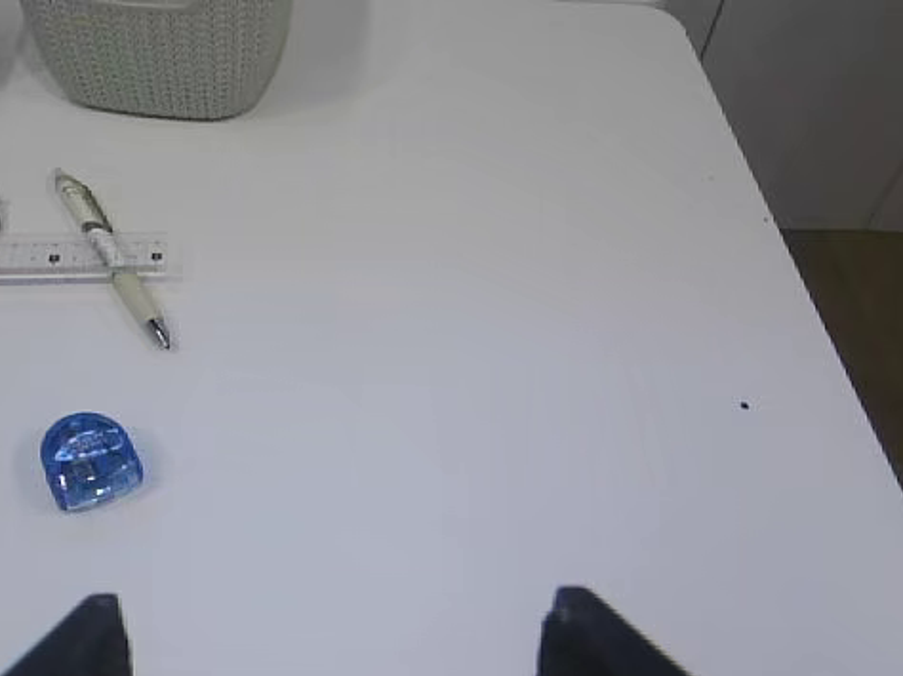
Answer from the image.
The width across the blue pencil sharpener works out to 3.5 centimetres.
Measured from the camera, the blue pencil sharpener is 38.0 centimetres away.
